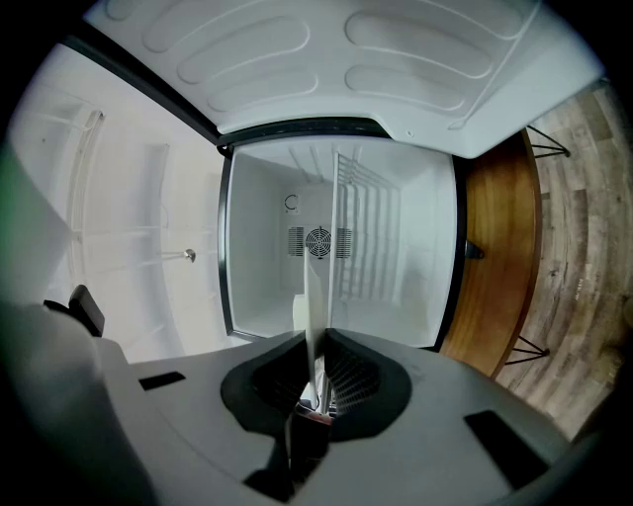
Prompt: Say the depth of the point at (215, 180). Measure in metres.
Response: 3.235 metres, roughly.

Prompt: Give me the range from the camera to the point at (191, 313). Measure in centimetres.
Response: 271.1 centimetres, roughly.

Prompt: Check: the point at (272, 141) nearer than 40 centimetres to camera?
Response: Yep.

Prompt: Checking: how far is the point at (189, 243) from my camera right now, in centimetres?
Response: Maybe 272.9 centimetres.

